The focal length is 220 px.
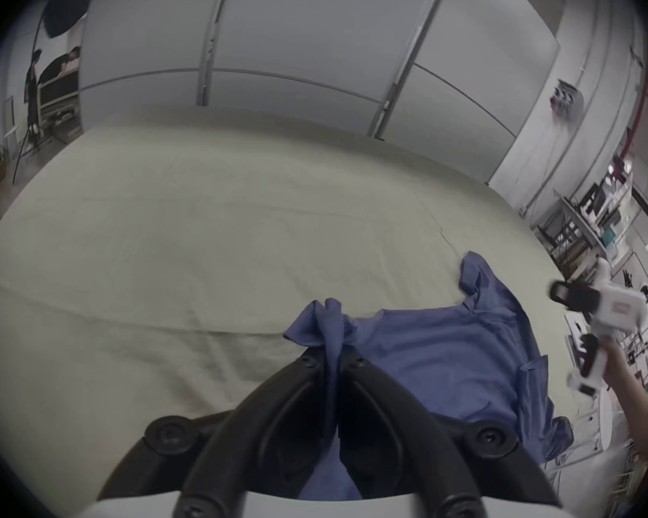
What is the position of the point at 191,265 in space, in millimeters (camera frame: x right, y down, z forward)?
(-157, 9, 233)

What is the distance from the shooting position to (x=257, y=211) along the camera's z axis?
1.056 ft

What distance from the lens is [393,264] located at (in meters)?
0.34

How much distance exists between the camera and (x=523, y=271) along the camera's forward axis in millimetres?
497

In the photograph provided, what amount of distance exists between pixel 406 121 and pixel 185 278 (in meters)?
1.39

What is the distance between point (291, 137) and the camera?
21.98 inches

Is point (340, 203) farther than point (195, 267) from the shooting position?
Yes

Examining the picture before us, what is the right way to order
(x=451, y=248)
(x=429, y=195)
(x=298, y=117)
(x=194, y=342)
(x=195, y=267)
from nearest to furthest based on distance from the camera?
1. (x=194, y=342)
2. (x=195, y=267)
3. (x=451, y=248)
4. (x=429, y=195)
5. (x=298, y=117)

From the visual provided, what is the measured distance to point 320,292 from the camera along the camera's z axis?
0.27 m

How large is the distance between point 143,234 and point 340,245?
28.4cm

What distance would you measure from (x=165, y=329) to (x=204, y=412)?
0.09 metres

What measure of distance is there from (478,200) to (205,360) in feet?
3.26

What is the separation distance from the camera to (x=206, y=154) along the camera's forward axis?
0.39 meters

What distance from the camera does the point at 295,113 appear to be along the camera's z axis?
3.356ft

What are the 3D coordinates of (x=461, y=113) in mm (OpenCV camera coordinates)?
(893, -955, 1047)

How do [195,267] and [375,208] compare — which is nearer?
[195,267]

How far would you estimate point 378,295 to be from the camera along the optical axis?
287 mm

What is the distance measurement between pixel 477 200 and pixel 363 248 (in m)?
0.73

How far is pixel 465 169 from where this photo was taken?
140.7cm

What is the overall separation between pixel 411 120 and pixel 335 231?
120.5cm

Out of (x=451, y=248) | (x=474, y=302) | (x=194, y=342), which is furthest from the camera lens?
(x=451, y=248)

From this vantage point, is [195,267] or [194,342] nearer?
[194,342]

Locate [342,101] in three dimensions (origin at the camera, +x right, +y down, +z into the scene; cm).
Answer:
(9.3, -85.8, 99.8)
